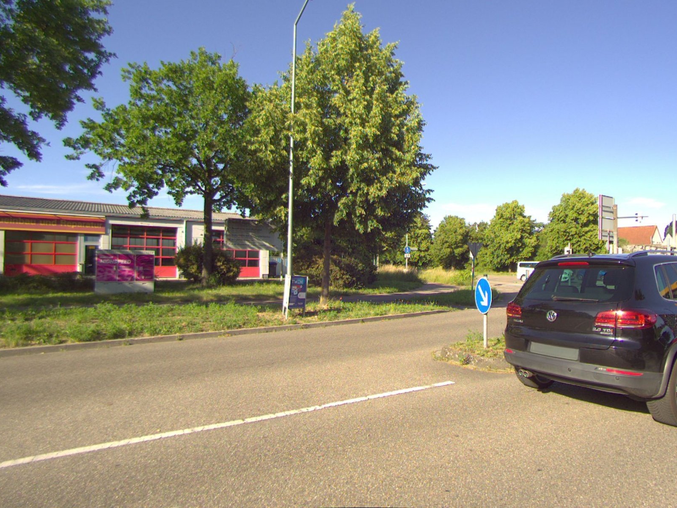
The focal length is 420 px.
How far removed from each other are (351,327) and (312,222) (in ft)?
13.7

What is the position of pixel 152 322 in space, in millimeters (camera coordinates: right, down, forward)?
(-4256, 1517, 9870)

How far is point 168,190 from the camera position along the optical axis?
669 inches

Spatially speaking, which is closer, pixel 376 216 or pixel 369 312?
pixel 369 312

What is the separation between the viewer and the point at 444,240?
254 feet

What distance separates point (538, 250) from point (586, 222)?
9.32 metres

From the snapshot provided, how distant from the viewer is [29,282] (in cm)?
1714

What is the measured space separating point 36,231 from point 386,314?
2407cm

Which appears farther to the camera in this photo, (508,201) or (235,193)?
(508,201)

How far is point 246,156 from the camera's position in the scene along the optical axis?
38.7 feet

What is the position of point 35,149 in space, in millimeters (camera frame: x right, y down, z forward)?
(-7361, -2451, 10716)

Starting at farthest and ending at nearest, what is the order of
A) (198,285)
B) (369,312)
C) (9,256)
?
(9,256), (198,285), (369,312)

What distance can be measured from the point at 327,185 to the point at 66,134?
11551 millimetres

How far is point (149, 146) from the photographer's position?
1663 cm

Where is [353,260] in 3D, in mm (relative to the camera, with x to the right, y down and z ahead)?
(823, 320, 22559)

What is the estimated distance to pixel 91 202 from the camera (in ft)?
104

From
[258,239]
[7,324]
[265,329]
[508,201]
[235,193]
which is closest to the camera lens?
[7,324]

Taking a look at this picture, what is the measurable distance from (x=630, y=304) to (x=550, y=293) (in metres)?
0.75

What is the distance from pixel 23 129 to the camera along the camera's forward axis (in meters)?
10.0

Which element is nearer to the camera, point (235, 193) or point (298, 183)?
point (298, 183)

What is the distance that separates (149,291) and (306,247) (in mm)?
9495

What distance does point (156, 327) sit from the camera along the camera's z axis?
962cm

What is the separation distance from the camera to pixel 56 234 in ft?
88.4
